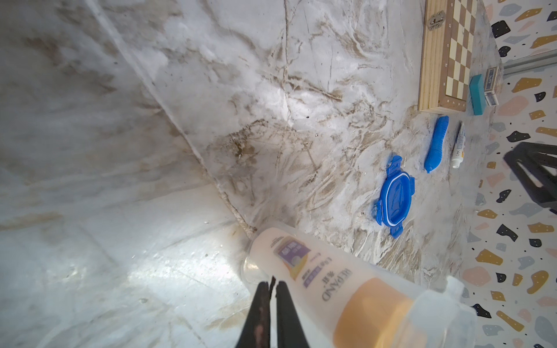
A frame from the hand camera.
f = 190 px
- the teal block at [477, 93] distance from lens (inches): 17.9
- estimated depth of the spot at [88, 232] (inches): 4.7
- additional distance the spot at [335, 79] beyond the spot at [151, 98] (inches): 3.5
